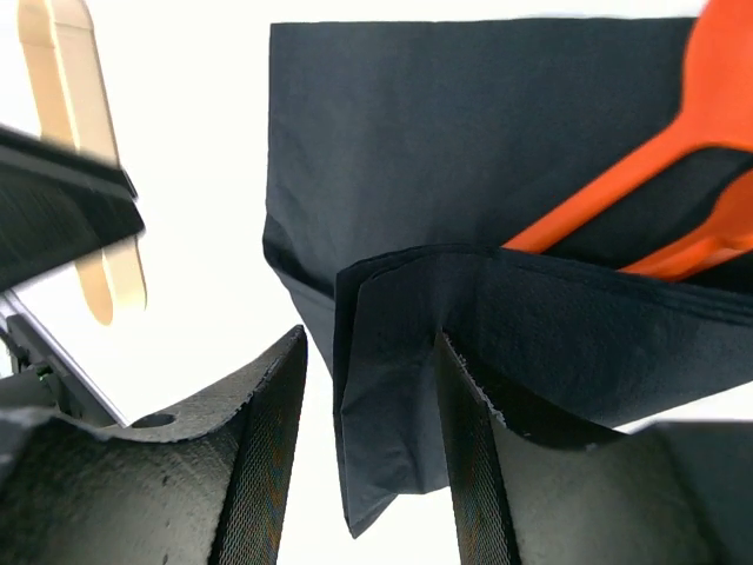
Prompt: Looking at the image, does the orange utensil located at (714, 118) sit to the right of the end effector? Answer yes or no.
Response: yes

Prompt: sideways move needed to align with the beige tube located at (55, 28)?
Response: Probably 16.4 cm left.

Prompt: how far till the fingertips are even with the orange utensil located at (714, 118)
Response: I'd say 1.1 cm.

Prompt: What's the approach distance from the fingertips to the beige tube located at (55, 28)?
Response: Roughly 16.8 cm ahead of the tips.

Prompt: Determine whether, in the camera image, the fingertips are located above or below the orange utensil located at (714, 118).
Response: The fingertips appear below the orange utensil located at (714, 118) in the camera image.

